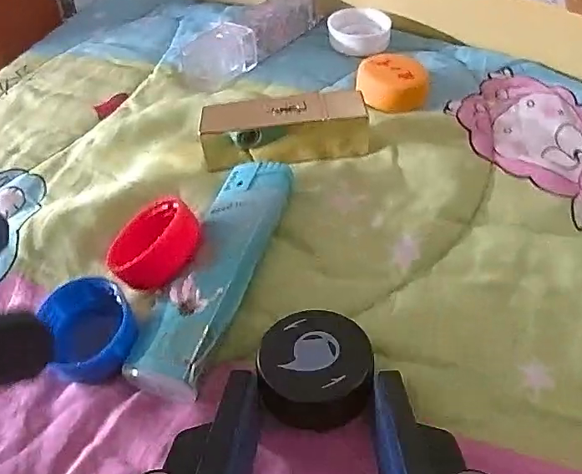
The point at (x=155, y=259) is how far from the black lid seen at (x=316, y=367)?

0.055 m

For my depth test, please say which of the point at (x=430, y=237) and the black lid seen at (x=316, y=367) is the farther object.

The point at (x=430, y=237)

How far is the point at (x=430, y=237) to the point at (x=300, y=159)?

0.057 m

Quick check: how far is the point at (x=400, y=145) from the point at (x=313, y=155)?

0.033 m

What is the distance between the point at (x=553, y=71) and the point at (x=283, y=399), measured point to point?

0.203 m

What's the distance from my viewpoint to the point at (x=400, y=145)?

0.187 m

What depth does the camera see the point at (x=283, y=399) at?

0.115 m

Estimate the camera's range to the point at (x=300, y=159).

0.186 m

